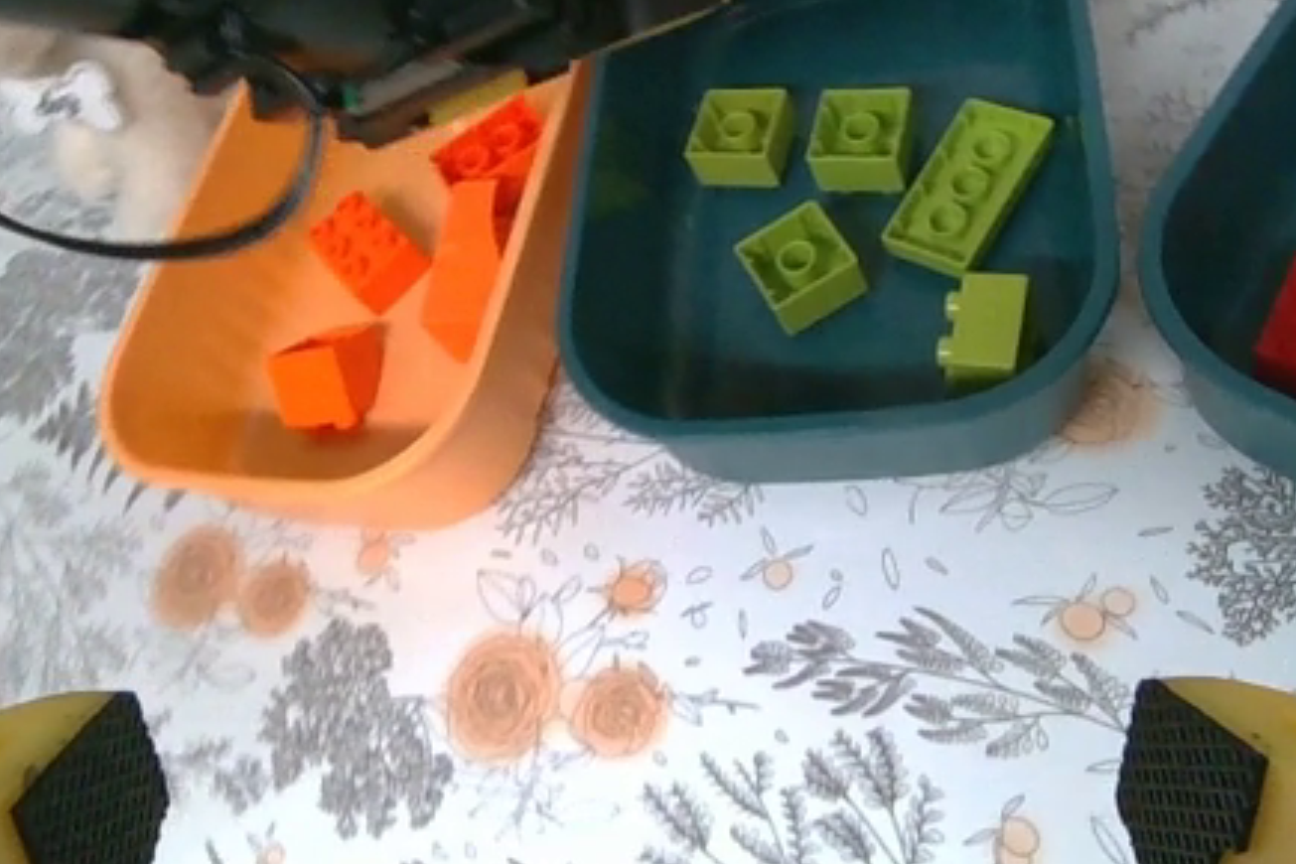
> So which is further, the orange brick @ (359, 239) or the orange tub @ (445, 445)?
orange brick
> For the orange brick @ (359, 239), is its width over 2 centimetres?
yes
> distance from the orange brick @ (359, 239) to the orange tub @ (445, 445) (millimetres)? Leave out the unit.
148
